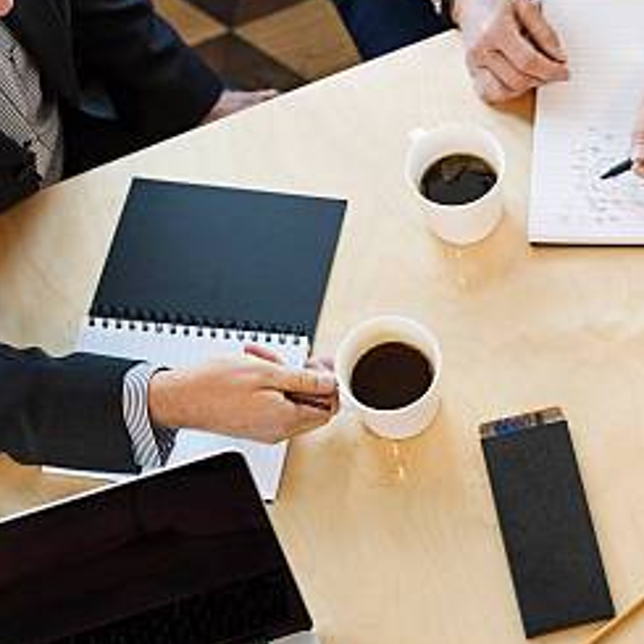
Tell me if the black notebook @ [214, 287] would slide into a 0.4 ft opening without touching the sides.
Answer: No
